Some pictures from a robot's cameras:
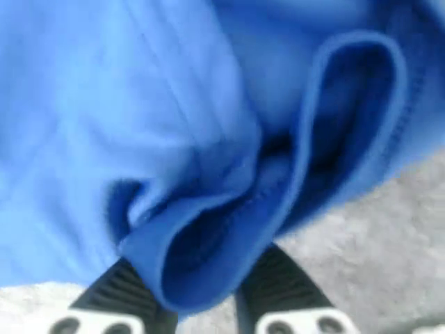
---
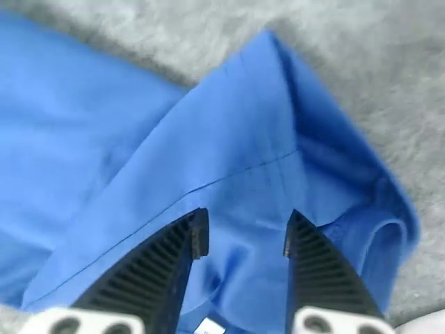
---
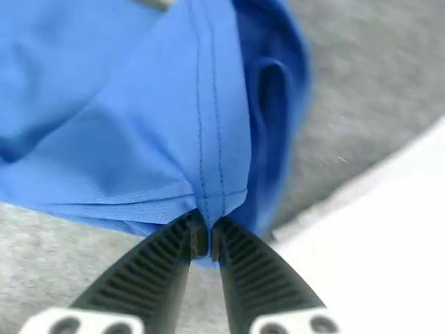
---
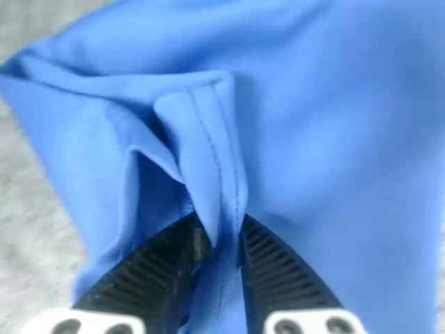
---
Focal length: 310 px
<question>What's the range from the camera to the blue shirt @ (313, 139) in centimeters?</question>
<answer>12.5 cm</answer>
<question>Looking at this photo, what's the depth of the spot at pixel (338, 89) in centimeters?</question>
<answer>12.1 cm</answer>
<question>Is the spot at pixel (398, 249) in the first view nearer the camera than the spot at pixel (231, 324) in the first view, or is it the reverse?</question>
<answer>the spot at pixel (398, 249) in the first view</answer>
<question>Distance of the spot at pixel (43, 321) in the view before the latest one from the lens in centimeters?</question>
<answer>7.0 cm</answer>
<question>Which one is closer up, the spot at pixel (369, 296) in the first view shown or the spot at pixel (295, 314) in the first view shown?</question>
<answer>the spot at pixel (295, 314) in the first view shown</answer>
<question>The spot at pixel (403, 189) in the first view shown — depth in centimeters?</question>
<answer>11.9 cm</answer>
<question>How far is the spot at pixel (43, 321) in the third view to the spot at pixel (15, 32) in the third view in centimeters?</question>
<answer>15.6 cm</answer>
